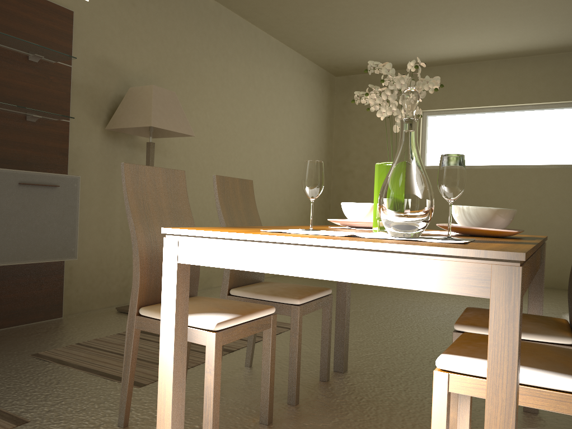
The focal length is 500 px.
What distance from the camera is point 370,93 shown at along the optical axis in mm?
1730

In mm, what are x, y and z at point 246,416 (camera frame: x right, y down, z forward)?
(-163, 835, 2049)

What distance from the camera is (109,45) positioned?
13.1 feet

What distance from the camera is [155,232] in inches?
77.3

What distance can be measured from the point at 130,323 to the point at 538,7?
5.04 meters

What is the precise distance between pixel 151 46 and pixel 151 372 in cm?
299

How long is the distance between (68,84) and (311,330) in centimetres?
252

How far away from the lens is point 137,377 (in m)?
2.45

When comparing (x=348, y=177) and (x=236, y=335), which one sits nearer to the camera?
(x=236, y=335)

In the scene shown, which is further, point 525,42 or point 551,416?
point 525,42

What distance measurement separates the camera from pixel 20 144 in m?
3.33

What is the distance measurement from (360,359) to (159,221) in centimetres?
155

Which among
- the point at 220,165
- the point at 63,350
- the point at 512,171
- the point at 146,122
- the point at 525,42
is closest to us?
the point at 63,350

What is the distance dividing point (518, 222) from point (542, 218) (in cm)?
29

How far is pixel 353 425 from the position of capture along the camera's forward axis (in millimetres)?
2008

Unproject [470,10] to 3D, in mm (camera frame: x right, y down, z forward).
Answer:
(1902, -2104, 5119)

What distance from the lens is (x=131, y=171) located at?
1938 mm

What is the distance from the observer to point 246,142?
5.73 metres

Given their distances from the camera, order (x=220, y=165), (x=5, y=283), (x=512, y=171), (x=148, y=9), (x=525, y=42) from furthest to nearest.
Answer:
(x=512, y=171) → (x=525, y=42) → (x=220, y=165) → (x=148, y=9) → (x=5, y=283)

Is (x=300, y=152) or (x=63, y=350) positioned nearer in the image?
(x=63, y=350)

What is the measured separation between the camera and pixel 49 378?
2.40 m

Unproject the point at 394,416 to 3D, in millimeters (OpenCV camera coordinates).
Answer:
(463, 860, 2109)

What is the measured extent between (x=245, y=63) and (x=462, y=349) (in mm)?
4826
